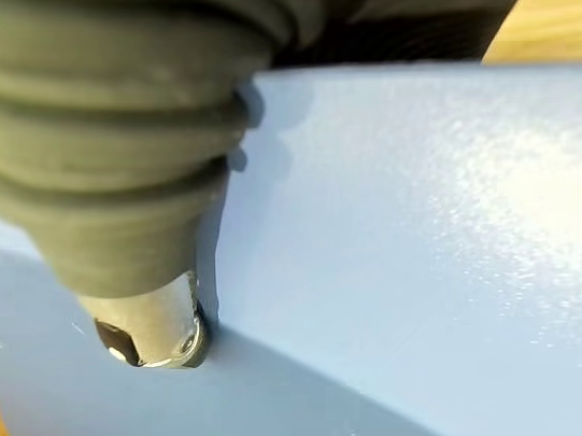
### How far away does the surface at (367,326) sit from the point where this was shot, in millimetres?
79 millimetres.

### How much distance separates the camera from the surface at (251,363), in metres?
0.100 metres.

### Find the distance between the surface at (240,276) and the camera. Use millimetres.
91 millimetres.

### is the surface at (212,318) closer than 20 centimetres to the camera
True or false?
True.

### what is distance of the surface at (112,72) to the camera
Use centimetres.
5.4 centimetres.

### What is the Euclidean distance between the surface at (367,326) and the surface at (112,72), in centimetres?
7.1 centimetres.

